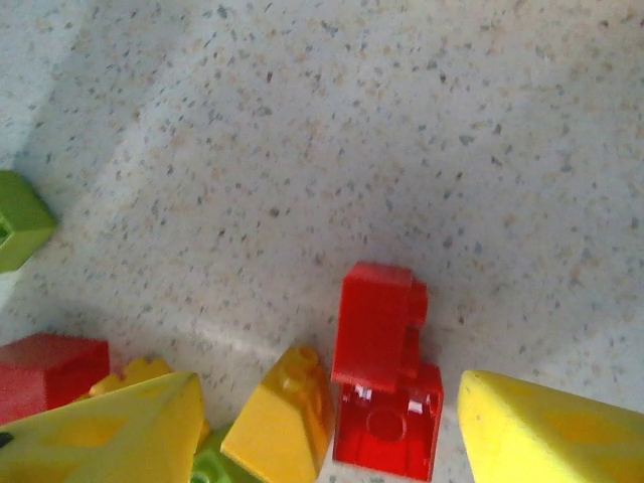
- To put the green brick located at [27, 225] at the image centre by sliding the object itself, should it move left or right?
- Right
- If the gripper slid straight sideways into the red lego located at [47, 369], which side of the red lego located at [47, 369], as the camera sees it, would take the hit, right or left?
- Right
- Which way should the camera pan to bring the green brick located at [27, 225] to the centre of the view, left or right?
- Left
